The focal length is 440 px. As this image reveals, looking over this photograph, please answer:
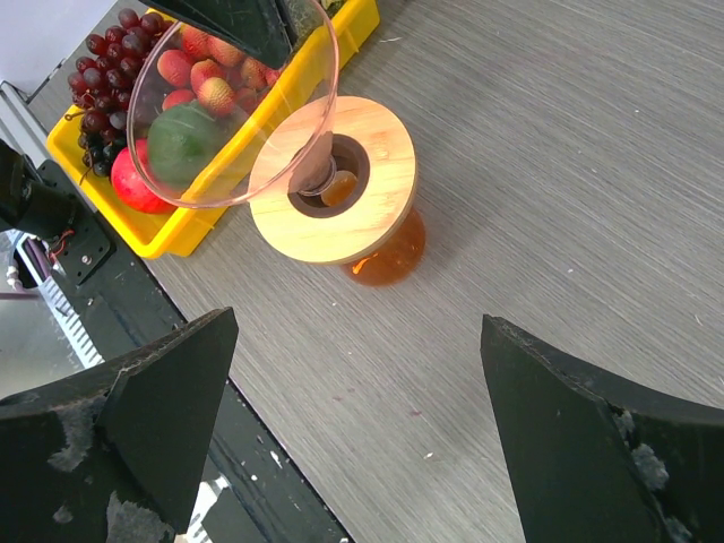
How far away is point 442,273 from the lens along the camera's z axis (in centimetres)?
40.1

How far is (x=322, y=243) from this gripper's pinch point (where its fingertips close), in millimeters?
142

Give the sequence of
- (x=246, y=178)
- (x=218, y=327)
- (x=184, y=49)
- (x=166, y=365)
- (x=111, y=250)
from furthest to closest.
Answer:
(x=111, y=250)
(x=246, y=178)
(x=184, y=49)
(x=218, y=327)
(x=166, y=365)

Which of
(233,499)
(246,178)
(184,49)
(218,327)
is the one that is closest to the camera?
(218,327)

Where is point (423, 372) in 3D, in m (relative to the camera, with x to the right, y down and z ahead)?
(0.052, 0.088, 0.385)

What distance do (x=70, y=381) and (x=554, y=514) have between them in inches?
4.05

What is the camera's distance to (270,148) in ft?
1.021

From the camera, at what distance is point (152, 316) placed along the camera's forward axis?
19.33 inches

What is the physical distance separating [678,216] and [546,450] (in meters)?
0.341

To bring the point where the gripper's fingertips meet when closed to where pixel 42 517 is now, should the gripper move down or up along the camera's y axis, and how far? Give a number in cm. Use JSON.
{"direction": "down", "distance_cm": 1.9}

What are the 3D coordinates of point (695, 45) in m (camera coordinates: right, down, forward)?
(0.286, -0.194, 0.378)

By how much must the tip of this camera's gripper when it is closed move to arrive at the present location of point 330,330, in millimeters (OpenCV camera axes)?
(-28, 39, 272)

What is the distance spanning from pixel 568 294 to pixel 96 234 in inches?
20.81

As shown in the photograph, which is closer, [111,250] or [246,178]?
[246,178]

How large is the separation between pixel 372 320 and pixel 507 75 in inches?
10.62

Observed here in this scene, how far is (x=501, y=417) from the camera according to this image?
0.418 feet

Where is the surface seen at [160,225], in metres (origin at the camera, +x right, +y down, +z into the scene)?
(-0.230, -0.051, 0.498)

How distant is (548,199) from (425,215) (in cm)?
10.8

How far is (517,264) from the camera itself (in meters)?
0.382

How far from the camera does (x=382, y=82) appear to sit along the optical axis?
0.469 metres

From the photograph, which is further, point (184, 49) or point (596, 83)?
point (596, 83)

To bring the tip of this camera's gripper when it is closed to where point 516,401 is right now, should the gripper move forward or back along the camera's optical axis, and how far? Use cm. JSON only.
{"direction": "back", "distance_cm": 3.4}

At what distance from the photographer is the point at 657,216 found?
0.356 m

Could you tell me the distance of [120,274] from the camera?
51.9 centimetres

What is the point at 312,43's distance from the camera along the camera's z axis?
259mm

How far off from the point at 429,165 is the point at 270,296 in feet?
0.671
